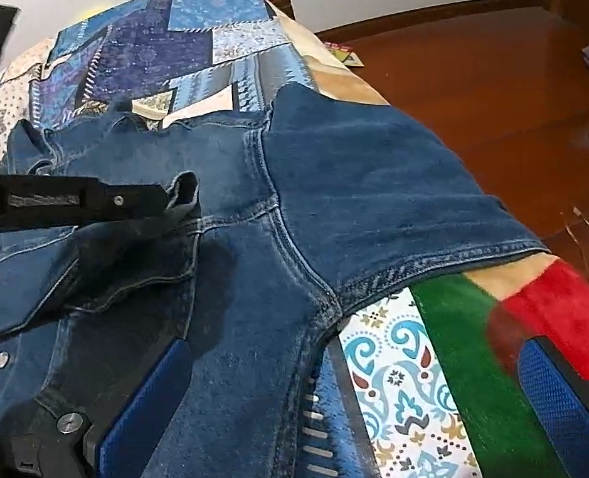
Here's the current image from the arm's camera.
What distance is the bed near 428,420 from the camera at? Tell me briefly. The camera is 0.156m from the bed near 428,420.
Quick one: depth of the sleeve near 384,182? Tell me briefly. Looks like 0.262m.
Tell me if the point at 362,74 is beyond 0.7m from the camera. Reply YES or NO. YES
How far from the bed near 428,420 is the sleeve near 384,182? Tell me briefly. That's roughly 0.163m.
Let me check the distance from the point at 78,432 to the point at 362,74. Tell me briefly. 1.472m
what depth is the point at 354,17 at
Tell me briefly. About 1.503m.
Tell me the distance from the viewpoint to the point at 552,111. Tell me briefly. Roughly 1.012m.
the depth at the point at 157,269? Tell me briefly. Somewhere near 0.252m.
